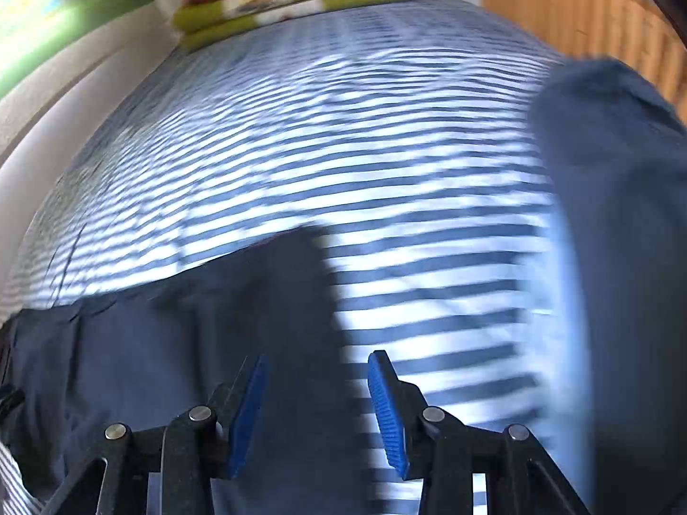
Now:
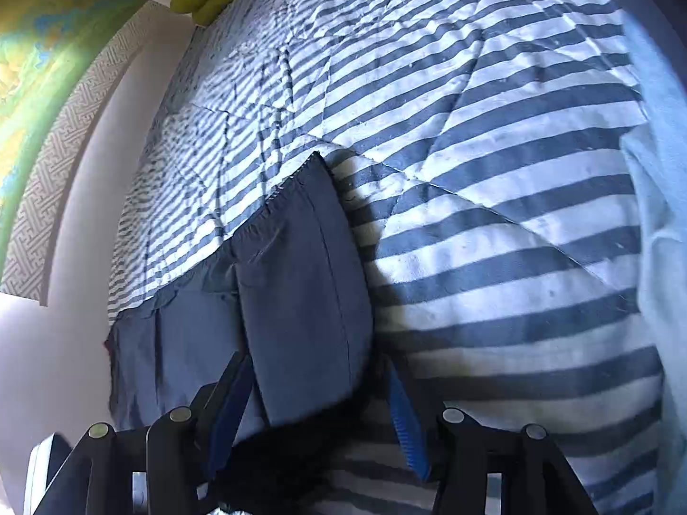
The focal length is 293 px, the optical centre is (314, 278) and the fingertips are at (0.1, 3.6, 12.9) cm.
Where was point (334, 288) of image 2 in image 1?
[306, 327]
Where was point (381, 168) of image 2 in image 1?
[355, 249]
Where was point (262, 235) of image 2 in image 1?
[235, 275]
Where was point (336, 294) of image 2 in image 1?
[307, 331]
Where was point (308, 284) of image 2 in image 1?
[283, 320]
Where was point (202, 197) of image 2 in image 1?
[159, 222]
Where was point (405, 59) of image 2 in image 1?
[387, 172]
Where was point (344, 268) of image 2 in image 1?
[316, 315]
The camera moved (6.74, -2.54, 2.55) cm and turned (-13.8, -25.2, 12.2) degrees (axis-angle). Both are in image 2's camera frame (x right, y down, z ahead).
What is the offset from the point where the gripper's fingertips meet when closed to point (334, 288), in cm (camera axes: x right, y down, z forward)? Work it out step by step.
Same point in image 1: (306, 327)
Lens distortion: small
Corrected for the turn = (306, 327) rotated by (13.8, 25.2, -12.2) degrees = (445, 242)
Parallax in x = 445 - 334 = 111 px
Pixels from centre = 445 - 314 = 131 px
Depth = (focal length * move right - pixels from centre * move ahead) / parallax = (293 * 6.74 - 131 * 2.55) / 111 = (1974.82 - 334.05) / 111 = 1640.77 / 111 = 14.8 cm
Right of the camera = (x - centre x) * depth / focal length = (334 - 314) * 14.8 / 293 = 1.0 cm
Down from the camera = (y - centre y) * depth / focal length = (288 - 278) * 14.8 / 293 = 0.5 cm
From the fingertips = (right, down, depth) - fingertips = (1.0, 0.5, 14.8) - (0.1, 3.6, 12.9) = (0.9, -3.1, 1.9) cm
Between the fingers? no
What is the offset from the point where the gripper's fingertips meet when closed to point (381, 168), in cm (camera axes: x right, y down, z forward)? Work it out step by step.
Same point in image 1: (355, 249)
Lens distortion: small
Corrected for the turn = (355, 249) rotated by (13.8, 25.2, -12.2) degrees = (495, 135)
Parallax in x = 495 - 381 = 114 px
Pixels from centre = 495 - 314 = 181 px
Depth = (focal length * move right - pixels from centre * move ahead) / parallax = (293 * 6.74 - 181 * 2.55) / 114 = (1974.82 - 461.55) / 114 = 1513.27 / 114 = 13.3 cm
Right of the camera: about 3.3 cm
Down from the camera: about -5.3 cm
From the fingertips = (right, down, depth) - fingertips = (3.3, -5.3, 13.3) - (0.1, 3.6, 12.9) = (3.2, -8.9, 0.4) cm
Between the fingers? no
